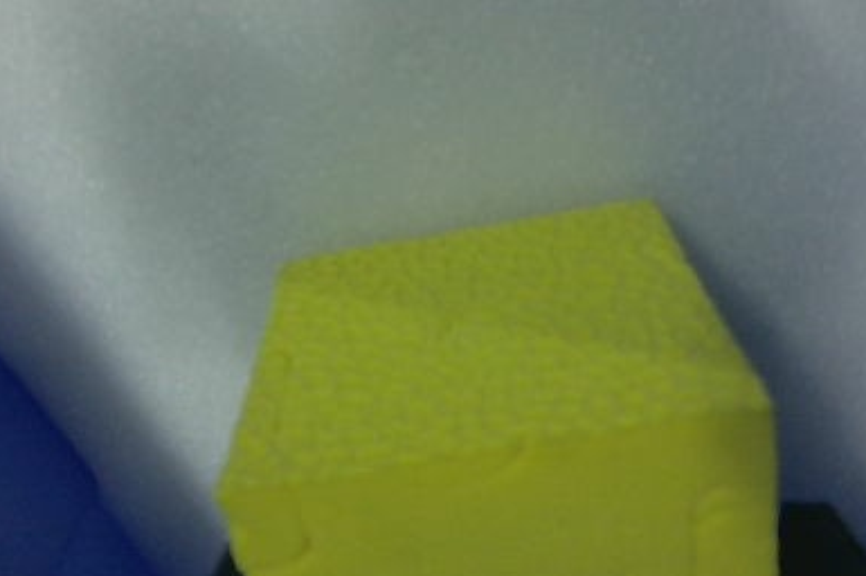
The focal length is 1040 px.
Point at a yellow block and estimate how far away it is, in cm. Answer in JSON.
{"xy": [502, 401], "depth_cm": 11.4}
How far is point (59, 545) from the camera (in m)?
0.163
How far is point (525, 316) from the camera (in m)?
0.131
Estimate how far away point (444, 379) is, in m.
0.120
